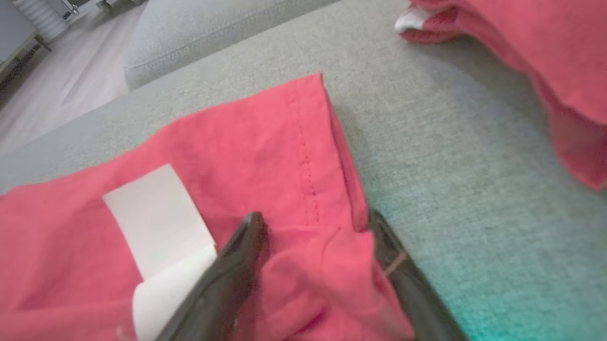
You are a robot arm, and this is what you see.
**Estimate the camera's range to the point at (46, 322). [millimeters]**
87 millimeters, roughly.

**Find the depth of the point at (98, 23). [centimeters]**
About 226.2 centimeters.

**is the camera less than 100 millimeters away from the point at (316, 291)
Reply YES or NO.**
YES

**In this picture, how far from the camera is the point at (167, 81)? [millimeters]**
Approximately 242 millimeters.

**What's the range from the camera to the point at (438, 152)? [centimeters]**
Looks like 10.3 centimeters.

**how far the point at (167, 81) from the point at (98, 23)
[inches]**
Just about 108.2 inches.

